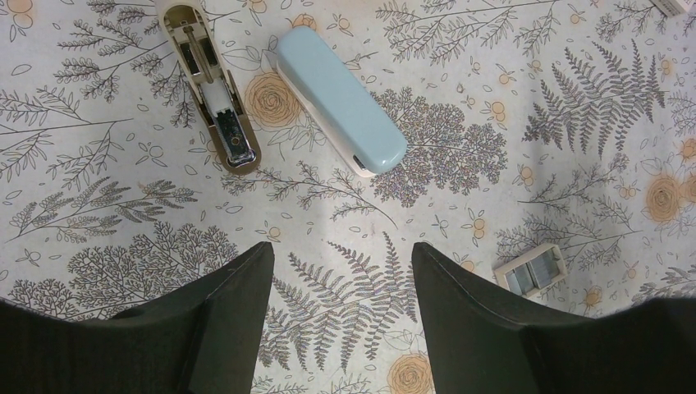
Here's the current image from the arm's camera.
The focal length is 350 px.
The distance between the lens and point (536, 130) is 30 cm.
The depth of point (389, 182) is 27 cm.
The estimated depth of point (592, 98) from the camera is 31 cm.
